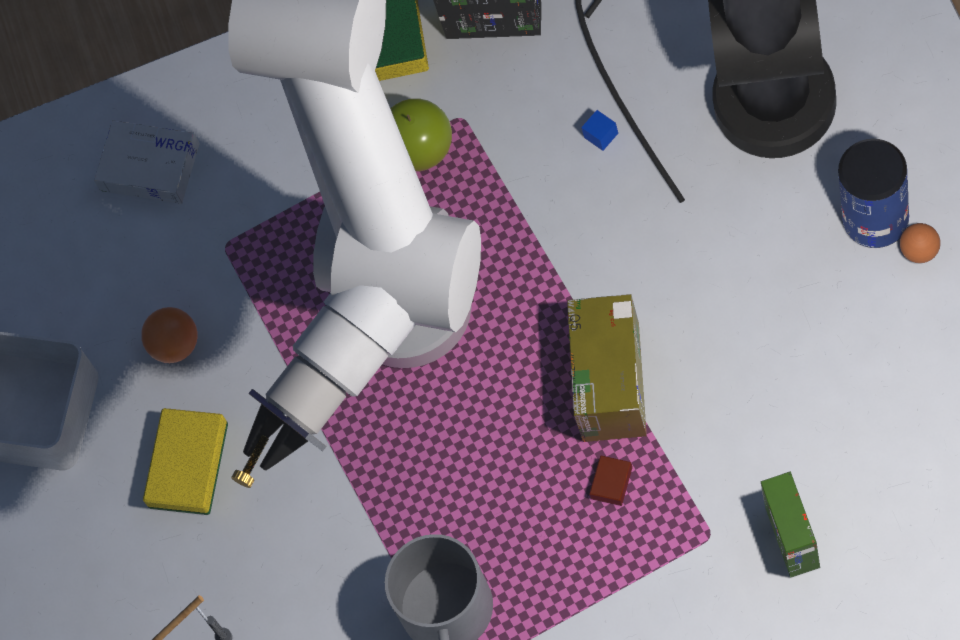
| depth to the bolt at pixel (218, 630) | 2.69m |
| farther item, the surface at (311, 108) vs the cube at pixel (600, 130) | The cube at pixel (600, 130) |
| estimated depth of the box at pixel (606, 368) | 2.92m |
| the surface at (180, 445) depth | 3.02m |
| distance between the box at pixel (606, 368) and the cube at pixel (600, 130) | 0.29m |
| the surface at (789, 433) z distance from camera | 2.95m |
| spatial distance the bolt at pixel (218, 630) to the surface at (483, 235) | 0.58m |
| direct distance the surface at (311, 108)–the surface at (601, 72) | 0.63m |
